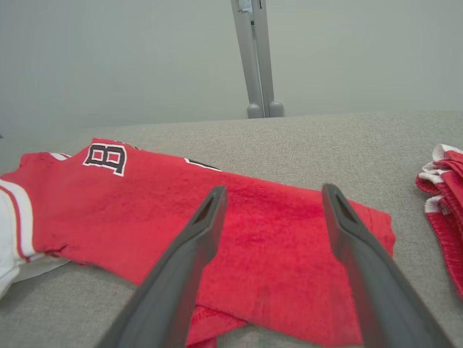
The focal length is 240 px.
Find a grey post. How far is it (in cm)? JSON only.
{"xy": [262, 57], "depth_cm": 55.5}
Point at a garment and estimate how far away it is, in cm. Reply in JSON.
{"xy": [159, 213], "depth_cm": 20.1}
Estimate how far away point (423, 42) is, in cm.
48.2
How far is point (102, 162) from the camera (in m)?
0.216
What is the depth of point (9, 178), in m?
0.248
